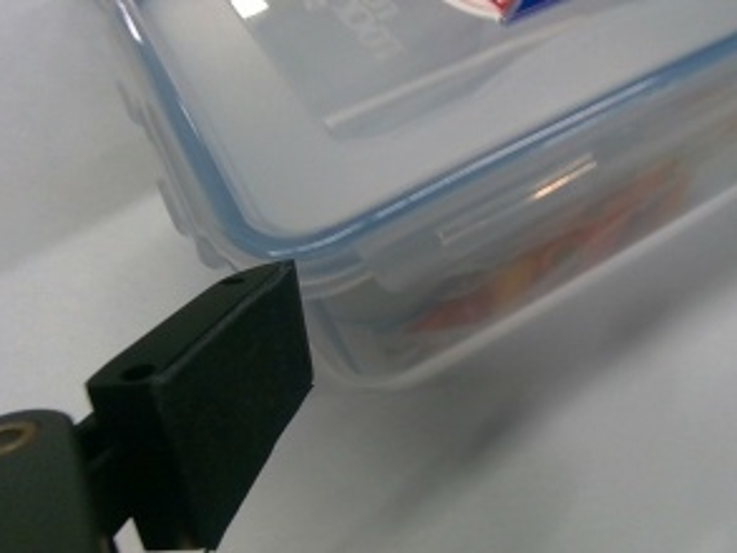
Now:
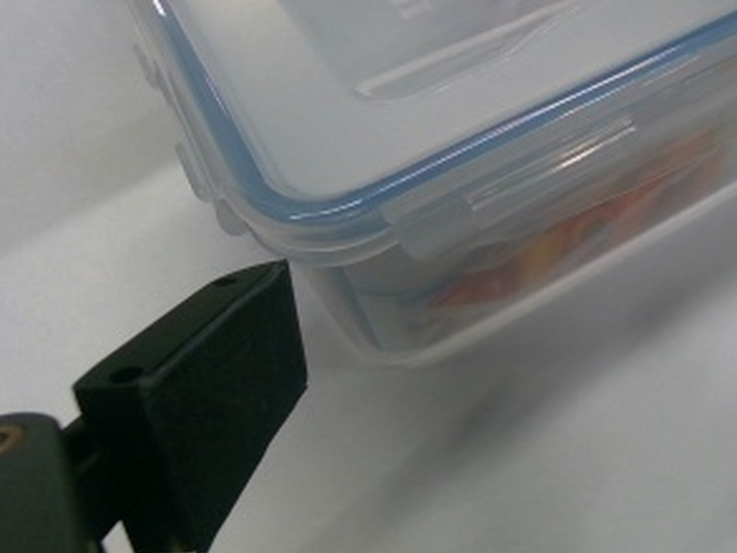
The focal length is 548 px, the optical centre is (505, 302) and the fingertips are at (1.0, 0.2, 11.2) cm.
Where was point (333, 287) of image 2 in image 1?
[312, 317]
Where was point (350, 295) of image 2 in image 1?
[329, 323]
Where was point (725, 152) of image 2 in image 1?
[688, 180]
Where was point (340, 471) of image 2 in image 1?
[327, 494]
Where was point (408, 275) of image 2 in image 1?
[383, 305]
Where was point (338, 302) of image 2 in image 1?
[317, 330]
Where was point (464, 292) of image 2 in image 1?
[438, 318]
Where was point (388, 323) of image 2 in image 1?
[366, 349]
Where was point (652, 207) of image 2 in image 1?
[621, 232]
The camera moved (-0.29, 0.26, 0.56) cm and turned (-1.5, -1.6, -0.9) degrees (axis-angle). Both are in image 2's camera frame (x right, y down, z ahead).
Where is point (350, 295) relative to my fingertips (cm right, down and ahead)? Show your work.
Match in image 1: (329, 323)
Lens distortion: small
With the camera's turn undone = (329, 323) rotated by (1.5, 1.6, 0.9) degrees = (346, 306)
Disparity in y = 306 - 295 = 11 px
Pixels from centre = 306 - 302 = 4 px
Depth = (focal length * move down - pixels from centre * move ahead) / disparity = (548 * 0.26 - 4 * 0.56) / 11 = (142.48 - 2.24) / 11 = 140.24 / 11 = 12.7 cm
Right of the camera = (x - centre x) * depth / focal length = (350 - 505) * 12.7 / 548 = -3.6 cm
Down from the camera = (y - centre y) * depth / focal length = (295 - 302) * 12.7 / 548 = -0.2 cm
Offset = (right, down, depth) - fingertips = (-3.6, -0.2, 12.7) - (1.0, 0.2, 11.2) = (-4.6, -0.4, 1.5) cm
Between the fingers? no
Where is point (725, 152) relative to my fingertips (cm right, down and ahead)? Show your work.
Match in image 1: (688, 180)
Lens distortion: small, but the parallax is too slight for a reliable depth
Estimated depth ~ 15.8 cm
Right of the camera = (x - centre x) * depth / focal length = (725 - 505) * 15.8 / 548 = 6.3 cm
Down from the camera = (y - centre y) * depth / focal length = (152 - 302) * 15.8 / 548 = -4.3 cm
Offset = (right, down, depth) - fingertips = (6.3, -4.3, 15.8) - (1.0, 0.2, 11.2) = (5.3, -4.5, 4.6) cm
Between the fingers? no
